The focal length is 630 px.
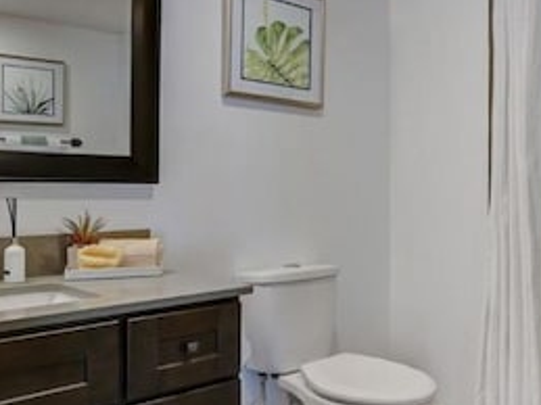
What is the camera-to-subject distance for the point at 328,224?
8.78 ft

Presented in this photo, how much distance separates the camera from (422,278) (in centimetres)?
276

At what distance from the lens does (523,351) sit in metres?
2.30

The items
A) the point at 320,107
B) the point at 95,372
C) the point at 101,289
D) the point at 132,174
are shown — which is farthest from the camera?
the point at 320,107

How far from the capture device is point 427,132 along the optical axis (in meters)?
2.73

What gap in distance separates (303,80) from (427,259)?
959 mm

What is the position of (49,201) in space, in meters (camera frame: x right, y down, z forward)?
(-0.63, 0.00, 2.03)

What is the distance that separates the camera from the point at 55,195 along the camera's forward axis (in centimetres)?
204

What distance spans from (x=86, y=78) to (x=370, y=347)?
5.37ft

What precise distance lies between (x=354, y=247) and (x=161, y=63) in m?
1.13

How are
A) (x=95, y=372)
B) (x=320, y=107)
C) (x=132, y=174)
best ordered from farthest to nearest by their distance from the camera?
(x=320, y=107), (x=132, y=174), (x=95, y=372)

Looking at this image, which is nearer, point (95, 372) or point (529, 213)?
point (95, 372)

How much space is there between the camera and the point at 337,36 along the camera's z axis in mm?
2689

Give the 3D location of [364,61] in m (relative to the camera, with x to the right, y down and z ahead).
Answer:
(0.43, -0.63, 2.78)

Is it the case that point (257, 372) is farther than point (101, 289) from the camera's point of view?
Yes

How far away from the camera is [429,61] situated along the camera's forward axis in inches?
107

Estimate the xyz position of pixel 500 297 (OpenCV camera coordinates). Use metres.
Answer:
(0.91, 0.38, 2.37)

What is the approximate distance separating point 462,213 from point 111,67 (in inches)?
58.0

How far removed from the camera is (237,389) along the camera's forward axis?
173 centimetres

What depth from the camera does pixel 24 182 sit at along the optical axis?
1.98 metres

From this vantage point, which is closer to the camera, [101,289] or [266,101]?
[101,289]

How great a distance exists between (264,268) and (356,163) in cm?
66

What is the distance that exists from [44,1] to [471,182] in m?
1.67
